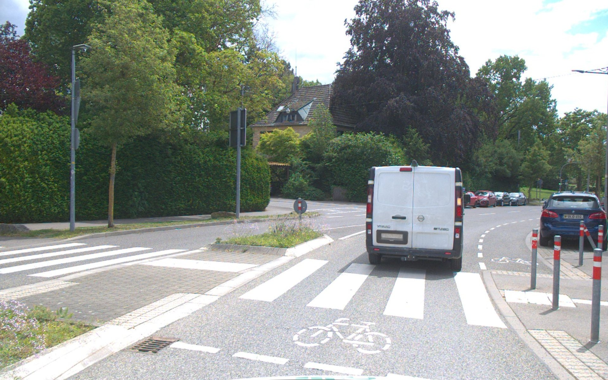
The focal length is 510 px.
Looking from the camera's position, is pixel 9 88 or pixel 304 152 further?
pixel 304 152

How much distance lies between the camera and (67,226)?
17887 millimetres

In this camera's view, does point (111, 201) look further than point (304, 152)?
No

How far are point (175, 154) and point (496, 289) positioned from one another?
1818 centimetres

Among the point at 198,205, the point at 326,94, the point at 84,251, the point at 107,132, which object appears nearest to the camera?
the point at 84,251

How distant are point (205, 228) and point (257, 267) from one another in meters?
9.39

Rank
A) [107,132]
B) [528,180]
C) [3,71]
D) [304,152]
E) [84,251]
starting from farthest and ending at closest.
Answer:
[528,180] → [304,152] → [3,71] → [107,132] → [84,251]

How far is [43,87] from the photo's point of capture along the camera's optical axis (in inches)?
771

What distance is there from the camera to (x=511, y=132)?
77889 millimetres

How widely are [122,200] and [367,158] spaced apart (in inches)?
1003

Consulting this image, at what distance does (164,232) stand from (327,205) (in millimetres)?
23318

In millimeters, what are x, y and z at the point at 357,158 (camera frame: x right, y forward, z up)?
(4106, 43061, 2276)

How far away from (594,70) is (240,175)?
22670 millimetres

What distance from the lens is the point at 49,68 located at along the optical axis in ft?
69.5

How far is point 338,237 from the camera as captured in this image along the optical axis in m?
15.2

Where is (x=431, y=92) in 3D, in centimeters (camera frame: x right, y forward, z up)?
(1127, 4716, 832)

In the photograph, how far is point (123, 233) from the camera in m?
15.4

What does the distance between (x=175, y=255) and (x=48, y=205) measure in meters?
10.2

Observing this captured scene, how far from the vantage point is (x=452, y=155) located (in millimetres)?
49471

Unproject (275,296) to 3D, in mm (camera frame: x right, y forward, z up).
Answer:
(-463, 7116, -1455)

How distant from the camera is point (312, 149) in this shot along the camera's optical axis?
44414 mm

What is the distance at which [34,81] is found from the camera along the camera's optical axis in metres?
18.9

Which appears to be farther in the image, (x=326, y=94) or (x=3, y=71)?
(x=326, y=94)
